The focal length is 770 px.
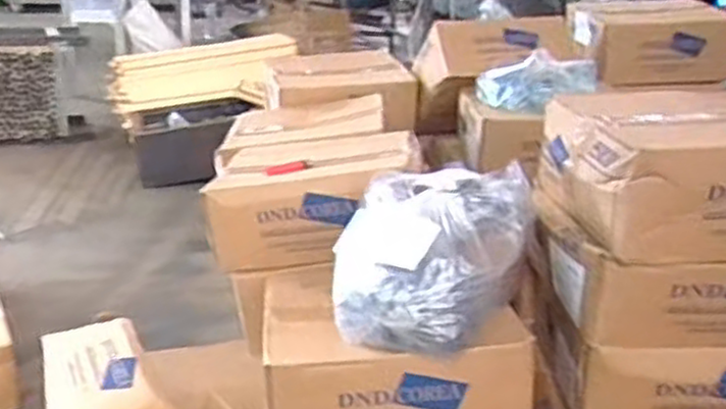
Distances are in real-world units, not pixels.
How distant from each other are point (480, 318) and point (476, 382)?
0.304 ft

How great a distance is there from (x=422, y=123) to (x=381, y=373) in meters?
1.08

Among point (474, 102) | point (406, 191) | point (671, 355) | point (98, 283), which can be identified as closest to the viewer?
point (671, 355)

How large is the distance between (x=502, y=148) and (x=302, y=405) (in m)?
0.78

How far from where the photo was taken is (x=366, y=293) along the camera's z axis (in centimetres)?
90.0

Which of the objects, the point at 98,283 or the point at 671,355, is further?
the point at 98,283

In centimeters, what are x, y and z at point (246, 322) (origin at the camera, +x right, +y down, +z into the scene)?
(-18.1, 18.4, 119.5)

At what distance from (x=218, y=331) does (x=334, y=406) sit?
3.637 feet

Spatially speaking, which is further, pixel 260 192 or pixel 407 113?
pixel 407 113

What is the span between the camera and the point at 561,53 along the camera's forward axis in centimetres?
209.9

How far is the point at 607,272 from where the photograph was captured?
0.91 meters

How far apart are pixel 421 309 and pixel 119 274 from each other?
159.1cm

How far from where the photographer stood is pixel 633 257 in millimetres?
902

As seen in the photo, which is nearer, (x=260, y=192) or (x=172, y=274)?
(x=260, y=192)

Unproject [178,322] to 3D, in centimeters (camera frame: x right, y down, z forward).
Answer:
(-48.8, 31.3, 203.5)

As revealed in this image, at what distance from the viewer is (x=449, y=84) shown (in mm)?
1767

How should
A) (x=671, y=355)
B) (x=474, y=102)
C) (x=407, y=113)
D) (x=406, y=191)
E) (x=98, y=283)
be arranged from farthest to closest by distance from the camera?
(x=98, y=283)
(x=407, y=113)
(x=474, y=102)
(x=406, y=191)
(x=671, y=355)

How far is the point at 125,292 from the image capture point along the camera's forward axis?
7.154 ft

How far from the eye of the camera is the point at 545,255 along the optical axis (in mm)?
1081

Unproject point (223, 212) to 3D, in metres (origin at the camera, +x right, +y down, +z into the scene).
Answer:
(-0.213, 0.013, 1.179)

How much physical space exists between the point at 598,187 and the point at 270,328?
435mm

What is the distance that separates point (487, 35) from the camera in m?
1.83

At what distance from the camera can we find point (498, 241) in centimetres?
92.4
